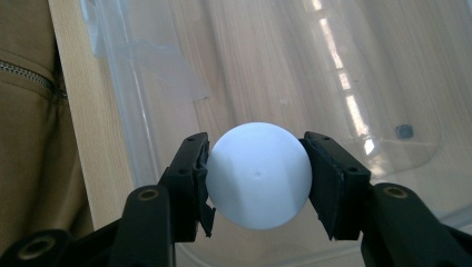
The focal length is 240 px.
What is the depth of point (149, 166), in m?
0.191
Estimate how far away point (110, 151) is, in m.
0.194
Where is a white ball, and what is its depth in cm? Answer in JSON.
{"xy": [257, 164], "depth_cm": 7.8}
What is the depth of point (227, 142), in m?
0.083
